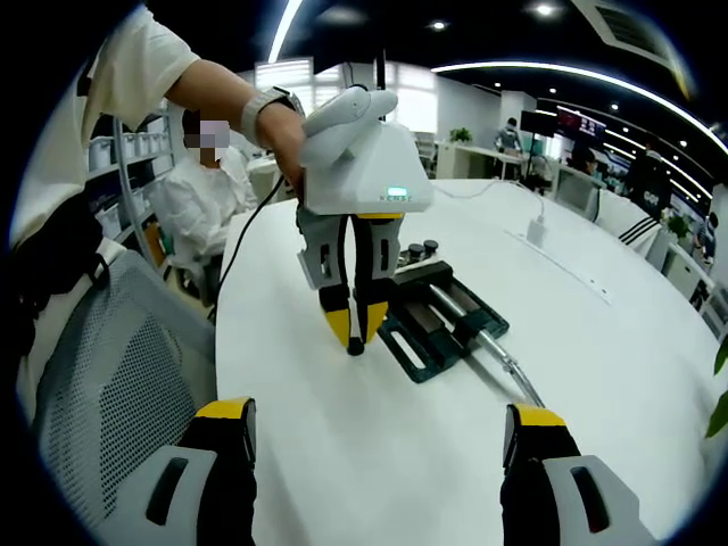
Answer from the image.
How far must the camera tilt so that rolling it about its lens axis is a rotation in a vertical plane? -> 34°
